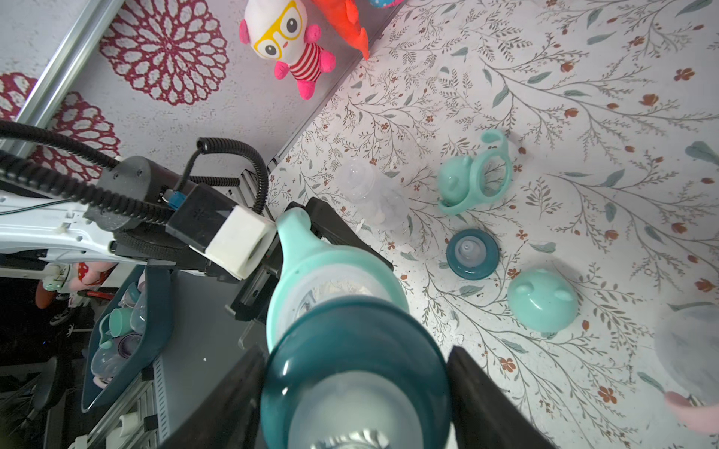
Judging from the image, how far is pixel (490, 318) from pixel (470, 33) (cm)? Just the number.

47.2

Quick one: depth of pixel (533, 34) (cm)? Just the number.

41.1

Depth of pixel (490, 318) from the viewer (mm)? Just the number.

330

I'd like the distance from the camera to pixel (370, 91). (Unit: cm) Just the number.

56.1

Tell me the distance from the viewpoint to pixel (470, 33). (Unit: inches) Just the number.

18.6

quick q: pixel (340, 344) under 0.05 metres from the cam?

no

